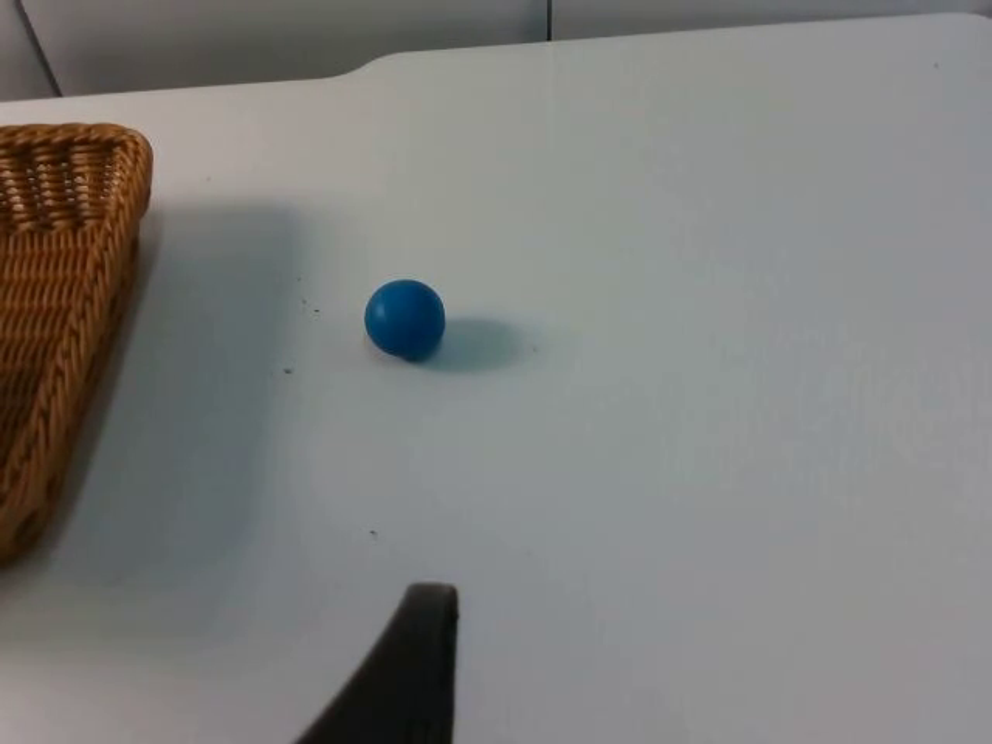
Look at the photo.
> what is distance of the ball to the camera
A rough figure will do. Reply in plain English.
The ball has a depth from the camera of 19 inches.
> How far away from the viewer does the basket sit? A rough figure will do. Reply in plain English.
From where the picture was taken, the basket is about 22 inches away.
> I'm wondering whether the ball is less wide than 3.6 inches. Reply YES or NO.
YES
